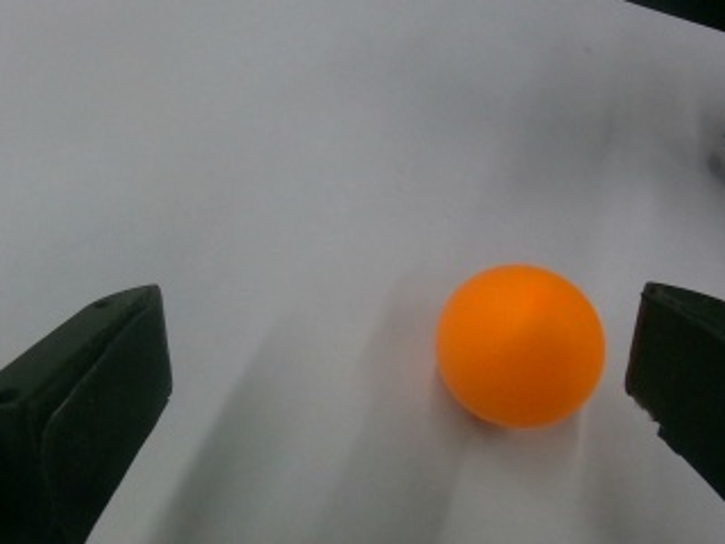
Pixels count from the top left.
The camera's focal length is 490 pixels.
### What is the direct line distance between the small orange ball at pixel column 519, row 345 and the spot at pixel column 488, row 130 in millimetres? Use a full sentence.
Measured in 3D, the distance from the small orange ball at pixel column 519, row 345 to the spot at pixel column 488, row 130 is 137 millimeters.

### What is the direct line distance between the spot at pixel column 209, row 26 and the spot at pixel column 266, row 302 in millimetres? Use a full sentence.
Measured in 3D, the distance from the spot at pixel column 209, row 26 to the spot at pixel column 266, row 302 is 165 millimeters.

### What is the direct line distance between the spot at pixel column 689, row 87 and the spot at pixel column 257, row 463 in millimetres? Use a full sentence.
Measured in 3D, the distance from the spot at pixel column 689, row 87 to the spot at pixel column 257, row 463 is 297 millimeters.

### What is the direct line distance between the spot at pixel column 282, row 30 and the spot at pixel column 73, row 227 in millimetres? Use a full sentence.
Measured in 3D, the distance from the spot at pixel column 282, row 30 to the spot at pixel column 73, row 227 is 150 millimeters.

